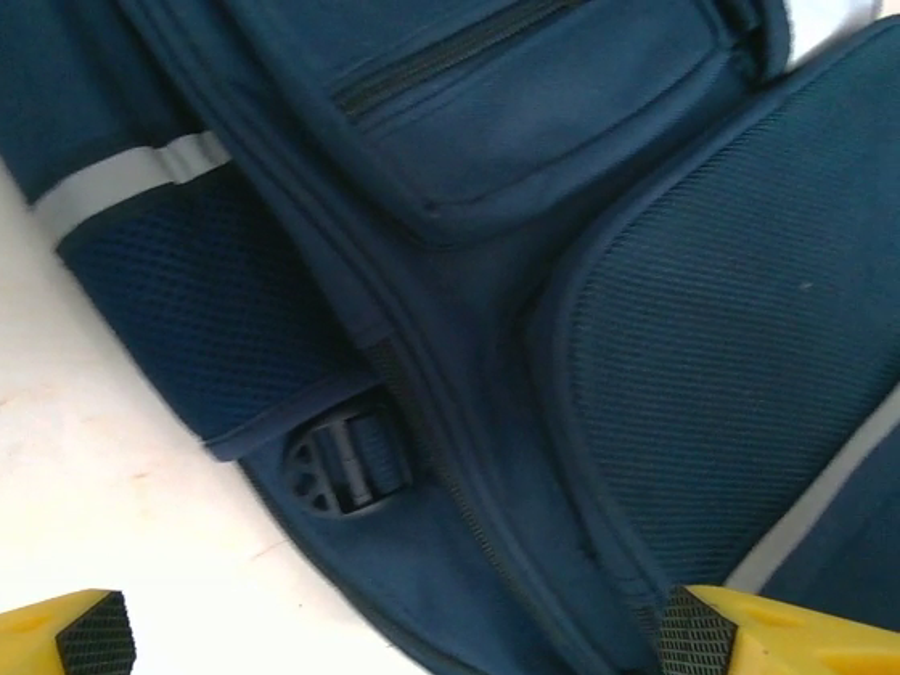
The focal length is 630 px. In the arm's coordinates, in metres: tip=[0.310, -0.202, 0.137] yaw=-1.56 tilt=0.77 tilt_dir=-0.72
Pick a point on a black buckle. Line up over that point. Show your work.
Black buckle: at (346, 466)
Spot straight below the gripper: (185, 531)
Gap right in the image ≈ 0.031 m
Gap up in the image ≈ 0.020 m
Image right, in the arm's axes = (cos(yaw), sin(yaw)) = (cos(-1.56), sin(-1.56)) = (0.011, -1.000)
Image up, in the arm's axes = (-sin(yaw), cos(yaw)) = (1.000, 0.011)
Move = gap right · image right + gap up · image up = 0.031 · (0.011, -1.000) + 0.020 · (1.000, 0.011) = (0.020, -0.031) m
New position = tip + move = (0.310, -0.202) + (0.020, -0.031) = (0.330, -0.233) m
Distance to move = √(0.020² + (-0.031)²) = 0.037 m
Already lined up (within 0.02 m)? 0.037 ≥ 0.02, so no
